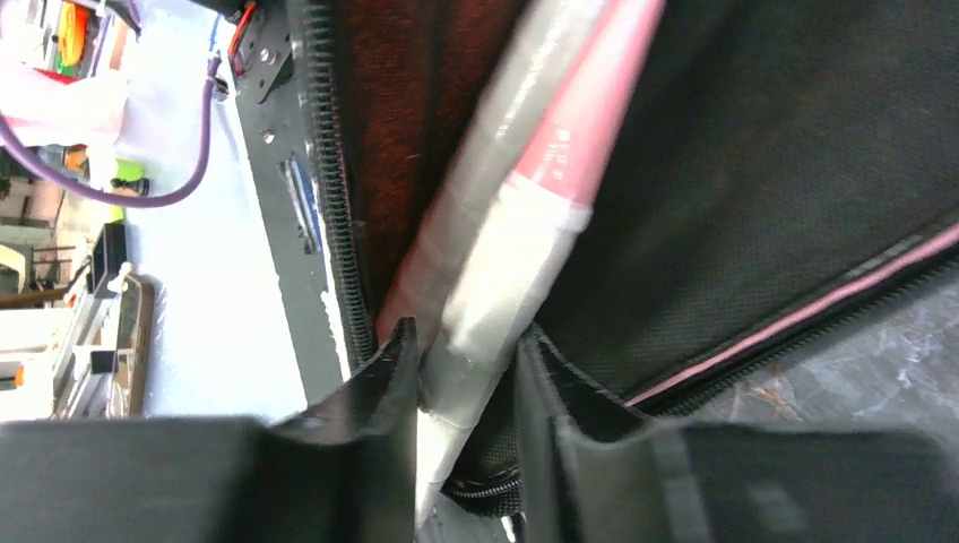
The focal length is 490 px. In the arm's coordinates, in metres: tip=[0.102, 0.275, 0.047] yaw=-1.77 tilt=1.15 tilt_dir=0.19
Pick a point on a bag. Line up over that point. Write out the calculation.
Bag: pixel (777, 200)
Spot straight below the gripper: (542, 328)
Error right in the picture ≈ 0.077 m
Error up in the picture ≈ 0.034 m
Picture right, in the arm's axes = (cos(yaw), sin(yaw)) = (cos(-1.77), sin(-1.77)) = (-0.198, -0.980)
Picture up, in the arm's axes = (-sin(yaw), cos(yaw)) = (0.980, -0.198)
Move = error right * picture right + error up * picture up = 0.077 * (-0.198, -0.980) + 0.034 * (0.980, -0.198) = (0.018, -0.082) m
Target = tip + move = (0.102, 0.275) + (0.018, -0.082) = (0.120, 0.193) m
Length of the move = sqrt(0.018^2 + (-0.082)^2) = 0.084 m
Already lined up (within 0.02 m)? 0.084 >= 0.02, so no
